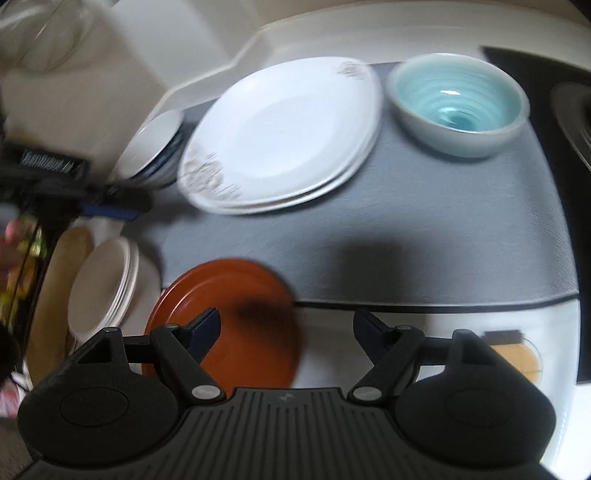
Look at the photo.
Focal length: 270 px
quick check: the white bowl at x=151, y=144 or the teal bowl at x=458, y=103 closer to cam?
the teal bowl
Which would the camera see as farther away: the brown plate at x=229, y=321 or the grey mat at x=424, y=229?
the brown plate
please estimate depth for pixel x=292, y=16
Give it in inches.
~14.3 inches
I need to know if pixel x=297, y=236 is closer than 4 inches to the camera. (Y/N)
N
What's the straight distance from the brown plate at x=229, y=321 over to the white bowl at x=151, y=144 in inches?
~10.4 inches
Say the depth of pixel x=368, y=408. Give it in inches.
~2.0 inches
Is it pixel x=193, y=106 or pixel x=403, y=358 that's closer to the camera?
pixel x=403, y=358
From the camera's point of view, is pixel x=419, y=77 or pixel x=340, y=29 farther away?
pixel x=340, y=29
